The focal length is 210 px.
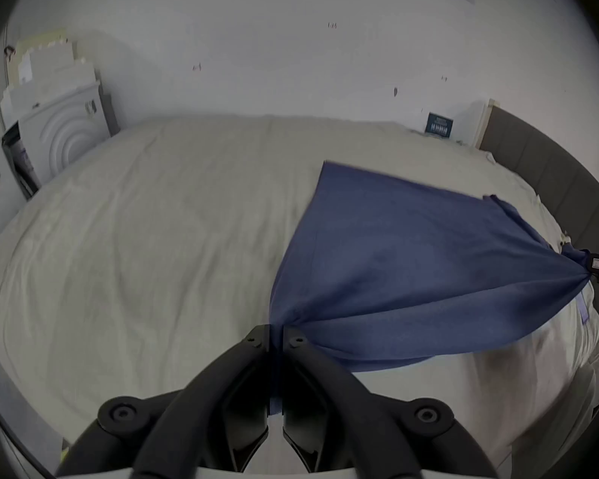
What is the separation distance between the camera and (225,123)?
726mm

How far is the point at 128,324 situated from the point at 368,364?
0.277 metres

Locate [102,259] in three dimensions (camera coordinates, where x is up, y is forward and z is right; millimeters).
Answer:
(-35, 240, -308)

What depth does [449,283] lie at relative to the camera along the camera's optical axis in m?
0.258

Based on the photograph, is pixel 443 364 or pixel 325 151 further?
pixel 325 151

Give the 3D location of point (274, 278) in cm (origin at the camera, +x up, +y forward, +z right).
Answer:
(-4.8, 26.0, -3.0)

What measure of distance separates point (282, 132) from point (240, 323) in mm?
619

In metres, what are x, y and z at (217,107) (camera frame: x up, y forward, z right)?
(0.669, 0.891, -0.402)

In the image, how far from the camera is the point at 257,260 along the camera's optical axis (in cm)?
27.7

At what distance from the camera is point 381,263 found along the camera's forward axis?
0.275 metres

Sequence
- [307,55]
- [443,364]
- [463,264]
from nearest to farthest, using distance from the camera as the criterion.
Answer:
[443,364]
[463,264]
[307,55]

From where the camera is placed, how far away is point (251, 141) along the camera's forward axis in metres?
0.572

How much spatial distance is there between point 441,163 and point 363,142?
279mm

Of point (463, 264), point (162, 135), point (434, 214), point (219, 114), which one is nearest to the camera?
point (463, 264)

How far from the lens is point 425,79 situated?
75.6 centimetres

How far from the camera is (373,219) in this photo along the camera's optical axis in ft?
1.102

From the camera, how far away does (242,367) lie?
0.230 ft

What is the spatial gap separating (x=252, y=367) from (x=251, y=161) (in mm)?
469

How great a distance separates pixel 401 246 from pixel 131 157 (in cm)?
74.7

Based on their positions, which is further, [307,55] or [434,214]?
[307,55]

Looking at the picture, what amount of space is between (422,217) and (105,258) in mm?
549

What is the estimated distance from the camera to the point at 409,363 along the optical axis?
19.6 centimetres

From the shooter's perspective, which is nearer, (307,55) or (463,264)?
(463,264)
